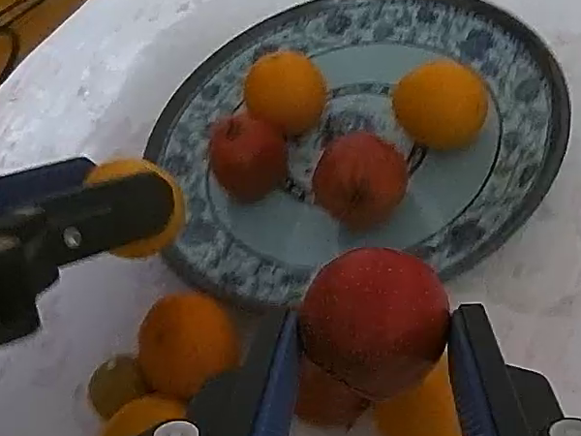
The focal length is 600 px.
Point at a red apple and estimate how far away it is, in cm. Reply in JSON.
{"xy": [244, 145], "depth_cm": 21.8}
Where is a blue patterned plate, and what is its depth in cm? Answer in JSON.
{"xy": [260, 255], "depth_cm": 21.4}
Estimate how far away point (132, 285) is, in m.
0.22
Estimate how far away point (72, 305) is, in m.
0.22
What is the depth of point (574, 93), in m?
0.24
